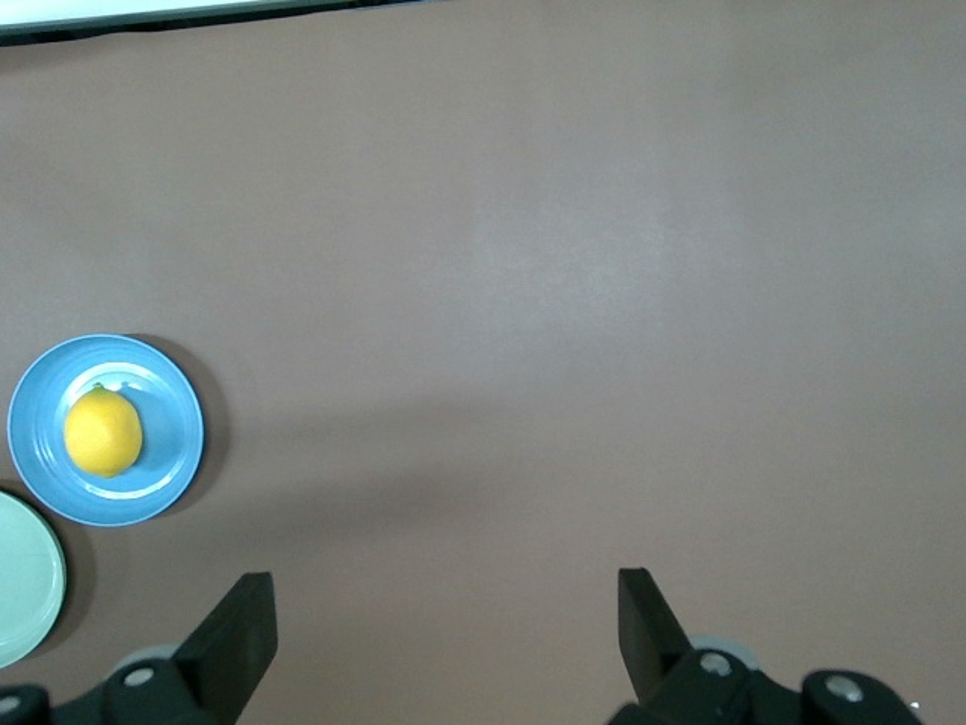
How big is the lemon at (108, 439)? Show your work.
Physical size ~ 7.7 cm
Endpoints: (73, 404), (132, 463)
Apparent size = sqrt((132 - 73)**2 + (463 - 404)**2) = 83 px
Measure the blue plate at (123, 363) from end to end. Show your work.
Physical size ~ 20.0 cm
Endpoints: (36, 360), (174, 499)
Apparent size = sqrt((174 - 36)**2 + (499 - 360)**2) = 196 px
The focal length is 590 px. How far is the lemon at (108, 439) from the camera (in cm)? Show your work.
Depth = focal length * physical size / apparent size = 590 * 7.7 / 83 = 54.7 cm
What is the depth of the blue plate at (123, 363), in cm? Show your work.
Depth = focal length * physical size / apparent size = 590 * 20.0 / 196 = 60.2 cm
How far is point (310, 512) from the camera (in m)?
0.620
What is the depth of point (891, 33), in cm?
58.7
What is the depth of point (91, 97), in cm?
59.4
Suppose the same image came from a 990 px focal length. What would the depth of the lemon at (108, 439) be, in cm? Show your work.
Depth = focal length * physical size / apparent size = 990 * 7.7 / 83 = 91.8 cm
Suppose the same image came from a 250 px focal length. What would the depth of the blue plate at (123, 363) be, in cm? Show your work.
Depth = focal length * physical size / apparent size = 250 * 20.0 / 196 = 25.5 cm
